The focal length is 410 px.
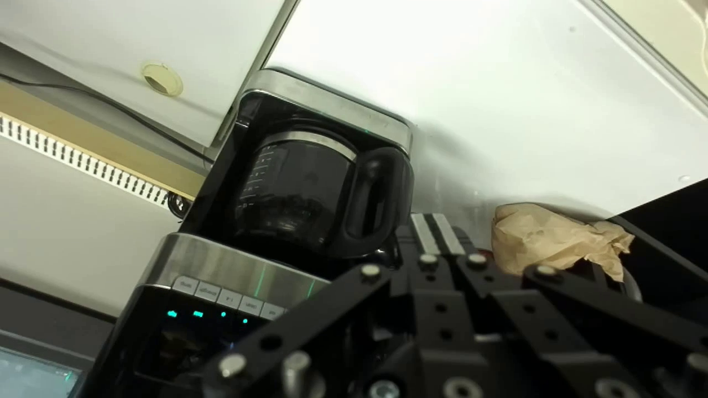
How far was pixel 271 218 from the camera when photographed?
376 millimetres

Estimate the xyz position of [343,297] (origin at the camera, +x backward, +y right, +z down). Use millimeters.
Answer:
(-109, -3, 26)

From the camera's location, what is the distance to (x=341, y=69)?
440 mm

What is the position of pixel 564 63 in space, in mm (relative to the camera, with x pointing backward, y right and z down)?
(-389, 201, -131)

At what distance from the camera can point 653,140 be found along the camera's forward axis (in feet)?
1.425

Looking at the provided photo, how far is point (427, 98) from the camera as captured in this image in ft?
1.464

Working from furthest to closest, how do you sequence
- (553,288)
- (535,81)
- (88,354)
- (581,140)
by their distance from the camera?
(88,354) > (581,140) > (535,81) > (553,288)

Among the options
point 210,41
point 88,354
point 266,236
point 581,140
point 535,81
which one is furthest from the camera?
point 210,41

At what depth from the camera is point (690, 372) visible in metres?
0.089

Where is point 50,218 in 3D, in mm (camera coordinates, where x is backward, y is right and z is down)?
(-607, -455, 28)

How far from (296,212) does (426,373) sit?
1.019 ft

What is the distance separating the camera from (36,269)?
0.566 m

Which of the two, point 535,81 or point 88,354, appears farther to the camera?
point 88,354

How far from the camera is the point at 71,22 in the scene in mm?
640

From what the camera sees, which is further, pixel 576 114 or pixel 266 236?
pixel 576 114

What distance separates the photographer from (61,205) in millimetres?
625

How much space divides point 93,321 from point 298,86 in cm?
43.9

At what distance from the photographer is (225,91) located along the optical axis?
67.9cm

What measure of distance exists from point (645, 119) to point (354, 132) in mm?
299

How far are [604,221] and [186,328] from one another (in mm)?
517

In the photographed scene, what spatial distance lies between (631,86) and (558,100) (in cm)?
6.4

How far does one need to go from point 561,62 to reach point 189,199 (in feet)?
1.888

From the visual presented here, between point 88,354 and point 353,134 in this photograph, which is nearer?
point 353,134
